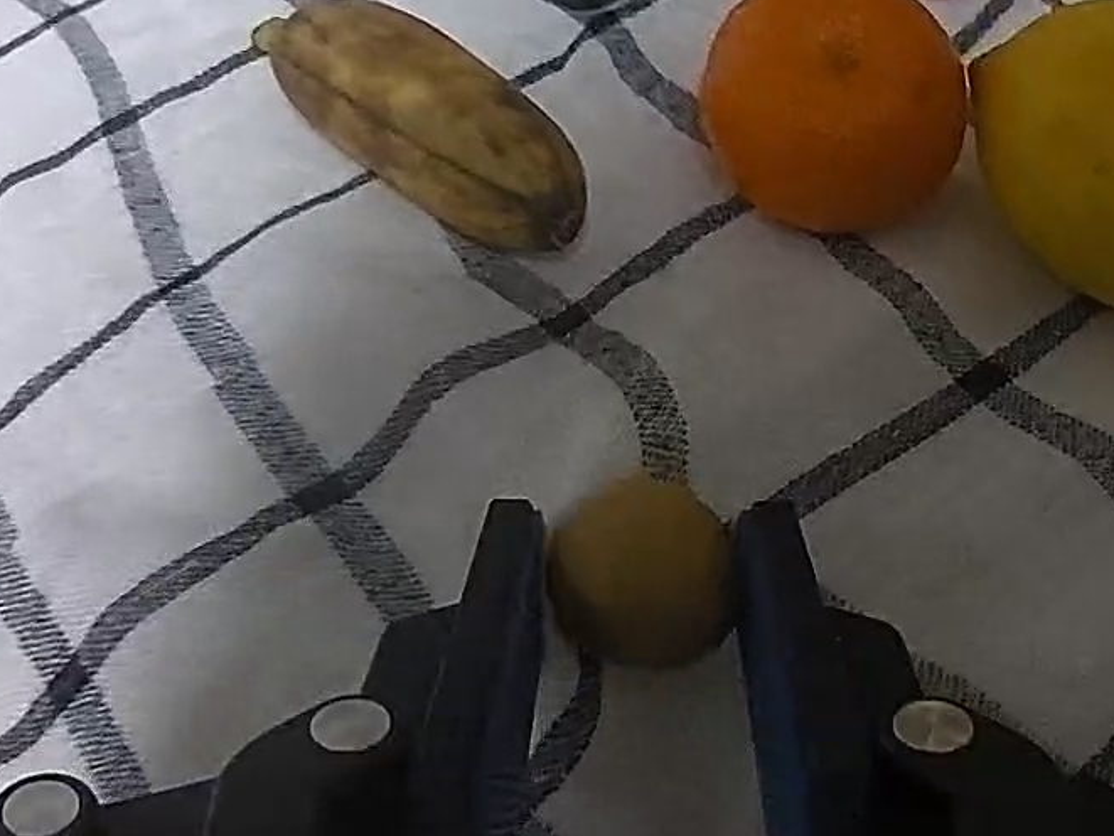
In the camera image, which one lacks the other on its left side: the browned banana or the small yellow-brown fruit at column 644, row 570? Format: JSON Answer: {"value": "the browned banana"}
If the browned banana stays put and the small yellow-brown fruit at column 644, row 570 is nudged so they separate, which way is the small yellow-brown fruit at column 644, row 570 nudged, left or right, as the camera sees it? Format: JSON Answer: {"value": "right"}
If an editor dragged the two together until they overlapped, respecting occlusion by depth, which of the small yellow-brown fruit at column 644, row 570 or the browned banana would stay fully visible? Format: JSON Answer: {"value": "the small yellow-brown fruit"}
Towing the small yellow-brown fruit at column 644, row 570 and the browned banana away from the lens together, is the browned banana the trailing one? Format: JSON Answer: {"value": "no"}
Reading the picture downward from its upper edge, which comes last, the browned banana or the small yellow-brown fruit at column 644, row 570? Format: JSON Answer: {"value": "the small yellow-brown fruit"}
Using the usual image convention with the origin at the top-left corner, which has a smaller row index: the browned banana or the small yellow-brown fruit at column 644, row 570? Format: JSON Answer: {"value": "the browned banana"}
